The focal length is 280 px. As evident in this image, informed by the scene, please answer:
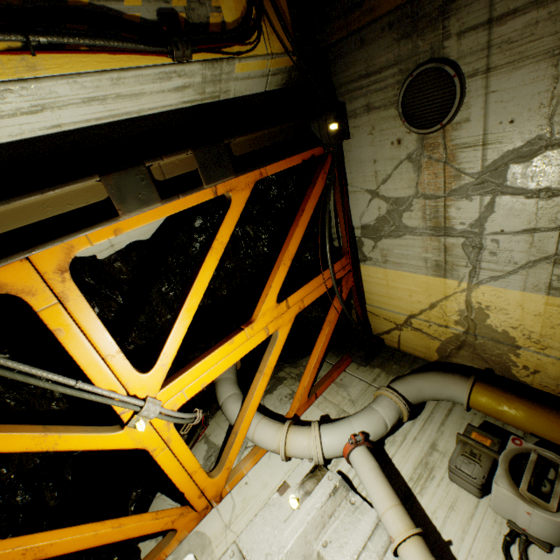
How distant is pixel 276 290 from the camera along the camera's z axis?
4.63 meters

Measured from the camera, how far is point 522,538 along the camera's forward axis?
338 centimetres

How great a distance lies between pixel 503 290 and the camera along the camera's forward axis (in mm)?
4203

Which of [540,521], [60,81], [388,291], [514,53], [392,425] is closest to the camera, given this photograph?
[60,81]

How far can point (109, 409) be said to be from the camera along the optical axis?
15.7 feet

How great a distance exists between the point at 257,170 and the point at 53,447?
4079 millimetres

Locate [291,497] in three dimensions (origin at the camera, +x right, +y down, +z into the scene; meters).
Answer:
(0.17, 3.05, 3.93)

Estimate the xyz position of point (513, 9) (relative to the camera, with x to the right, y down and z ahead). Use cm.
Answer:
(236, -274, 283)

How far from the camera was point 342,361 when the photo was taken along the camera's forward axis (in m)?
6.41

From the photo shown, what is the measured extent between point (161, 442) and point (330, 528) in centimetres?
255

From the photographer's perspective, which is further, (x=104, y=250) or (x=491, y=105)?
(x=104, y=250)

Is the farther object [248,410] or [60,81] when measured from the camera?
[248,410]

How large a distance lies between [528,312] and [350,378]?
3.39 metres

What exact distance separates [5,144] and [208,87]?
86.7 inches

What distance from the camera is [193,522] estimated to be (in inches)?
174

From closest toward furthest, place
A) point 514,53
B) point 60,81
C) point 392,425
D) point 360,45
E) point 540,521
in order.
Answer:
point 60,81, point 514,53, point 540,521, point 360,45, point 392,425

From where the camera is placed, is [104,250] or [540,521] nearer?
[540,521]

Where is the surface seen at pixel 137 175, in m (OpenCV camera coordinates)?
(-1.51, -1.11, 2.98)

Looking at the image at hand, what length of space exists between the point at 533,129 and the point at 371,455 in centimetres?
466

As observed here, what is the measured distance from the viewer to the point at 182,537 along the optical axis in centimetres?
432

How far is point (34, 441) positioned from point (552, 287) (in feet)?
21.0

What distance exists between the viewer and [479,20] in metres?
3.04

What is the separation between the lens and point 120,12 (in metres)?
2.67
